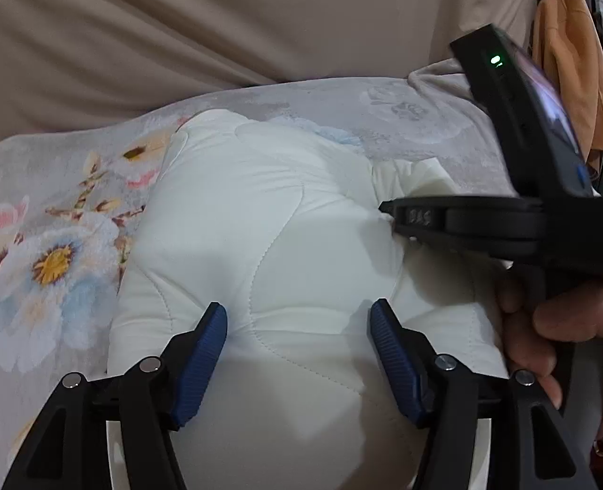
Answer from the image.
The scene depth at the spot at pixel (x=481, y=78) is 9.4 centimetres.
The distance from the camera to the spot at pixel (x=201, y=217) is 14.2 centimetres.
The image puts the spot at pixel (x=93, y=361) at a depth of 17.1 centimetres.
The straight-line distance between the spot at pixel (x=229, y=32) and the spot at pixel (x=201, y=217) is 40.1 centimetres.
